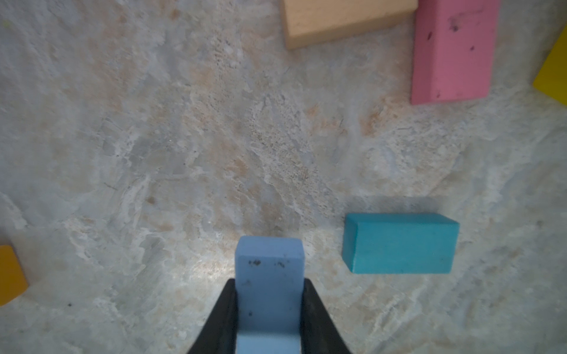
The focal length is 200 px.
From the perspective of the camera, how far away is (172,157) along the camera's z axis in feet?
0.371

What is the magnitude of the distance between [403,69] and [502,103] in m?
0.062

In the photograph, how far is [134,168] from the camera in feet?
0.372

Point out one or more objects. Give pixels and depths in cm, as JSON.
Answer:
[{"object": "light blue block", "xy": [269, 266], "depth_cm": 7.9}, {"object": "pink block", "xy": [454, 52], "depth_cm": 9.6}, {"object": "teal block", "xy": [399, 243], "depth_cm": 11.2}, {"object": "peach block", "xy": [343, 21], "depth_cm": 9.2}]

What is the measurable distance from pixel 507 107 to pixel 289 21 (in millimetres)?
133

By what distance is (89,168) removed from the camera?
11.2 cm

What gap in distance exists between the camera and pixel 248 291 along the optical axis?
8.2 cm

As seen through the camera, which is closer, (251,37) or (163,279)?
(251,37)

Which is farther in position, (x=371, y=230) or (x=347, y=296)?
(x=347, y=296)

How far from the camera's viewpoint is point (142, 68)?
0.105m

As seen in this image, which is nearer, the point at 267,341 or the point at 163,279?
the point at 267,341

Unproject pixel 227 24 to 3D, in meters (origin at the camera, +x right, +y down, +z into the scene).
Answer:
(-0.023, -0.073, 0.102)

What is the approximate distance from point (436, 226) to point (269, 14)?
14.0cm

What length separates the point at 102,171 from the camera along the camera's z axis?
11.3cm

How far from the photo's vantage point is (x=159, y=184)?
115mm

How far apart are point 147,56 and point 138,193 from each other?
0.070m

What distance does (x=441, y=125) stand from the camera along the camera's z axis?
0.115 m

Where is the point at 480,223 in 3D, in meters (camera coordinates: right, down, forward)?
(0.135, 0.028, 0.127)
